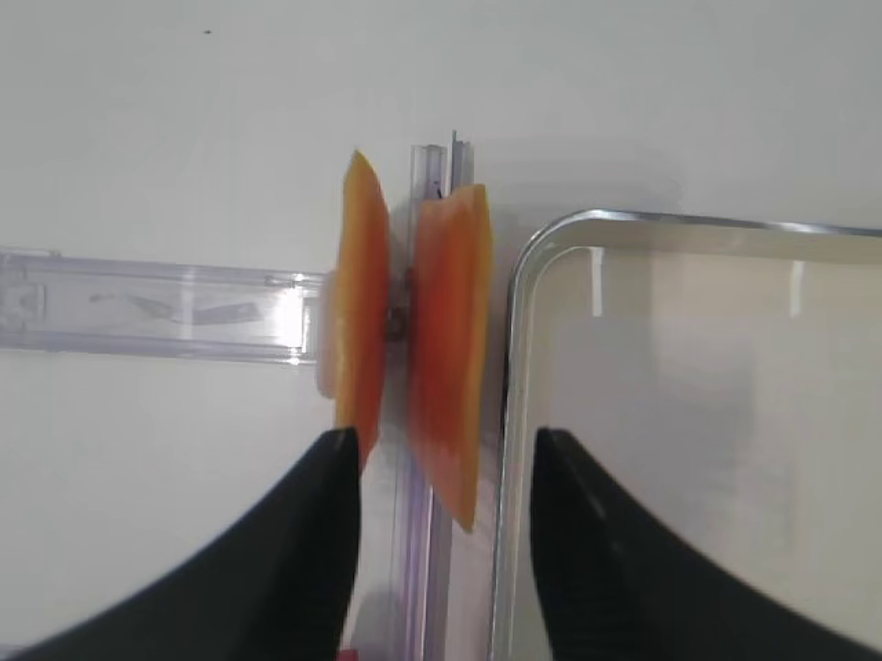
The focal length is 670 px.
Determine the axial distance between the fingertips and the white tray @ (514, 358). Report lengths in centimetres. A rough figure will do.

12 centimetres

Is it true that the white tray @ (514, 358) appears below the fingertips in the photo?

no

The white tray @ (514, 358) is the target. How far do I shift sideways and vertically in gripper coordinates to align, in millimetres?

27 millimetres to the right, 41 millimetres down

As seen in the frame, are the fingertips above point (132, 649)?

yes

